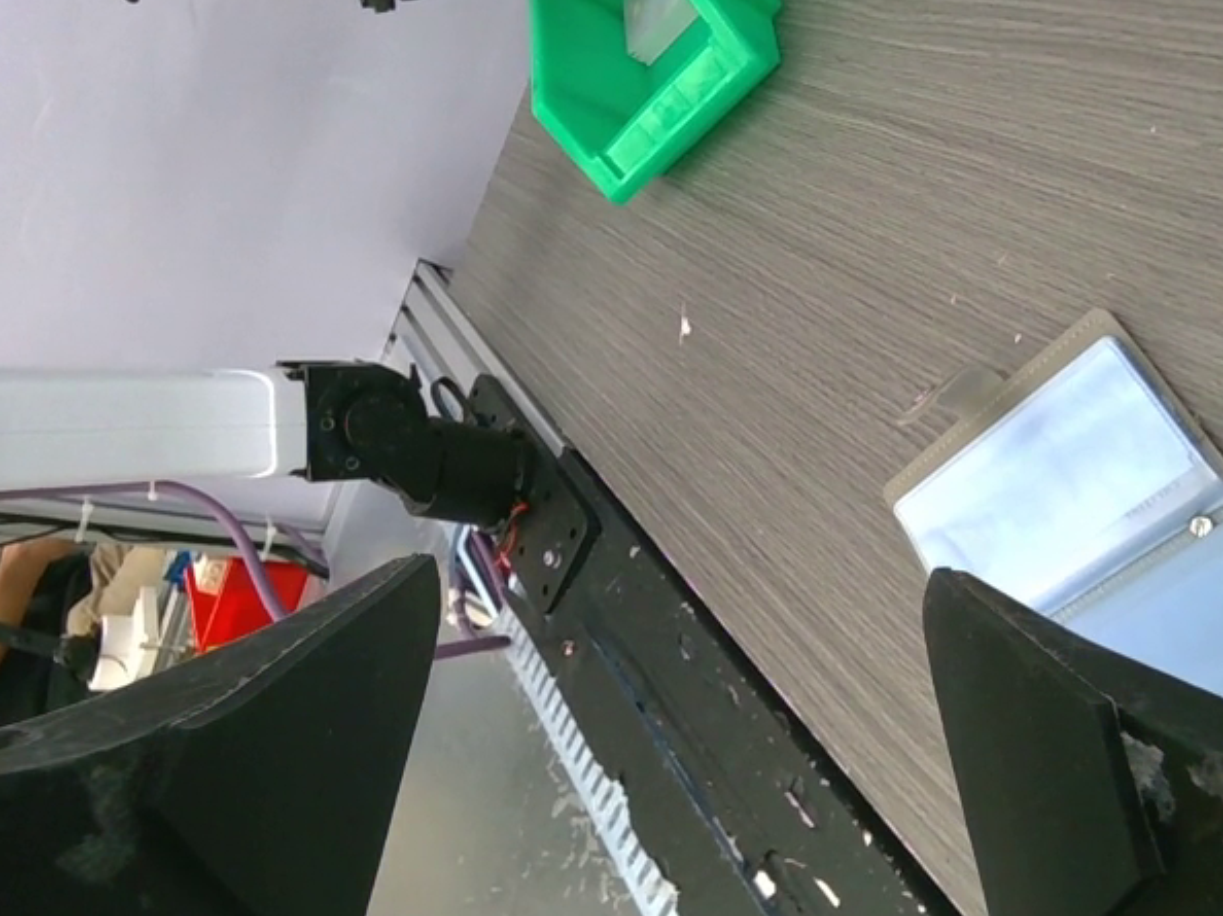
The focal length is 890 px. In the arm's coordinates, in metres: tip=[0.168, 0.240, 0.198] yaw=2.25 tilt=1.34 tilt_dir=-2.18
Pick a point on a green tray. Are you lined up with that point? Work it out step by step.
Green tray: pixel (622, 138)
Where the gripper would land if it went straight down: (1161, 667)
Error right in the picture ≈ -0.206 m
Error up in the picture ≈ 0.289 m
Picture right, in the arm's axes = (cos(yaw), sin(yaw)) = (cos(2.25), sin(2.25)) = (-0.628, 0.778)
Picture up, in the arm's axes = (-sin(yaw), cos(yaw)) = (-0.778, -0.628)
Move = error right × picture right + error up × picture up = -0.206 × (-0.628, 0.778) + 0.289 × (-0.778, -0.628) = (-0.095, -0.342) m
Target = tip + move = (0.168, 0.240) + (-0.095, -0.342) = (0.073, -0.102) m
Length of the move = √((-0.095)² + (-0.342)²) = 0.355 m
Lined up (within 0.02 m)? 0.355 ≥ 0.02, so no
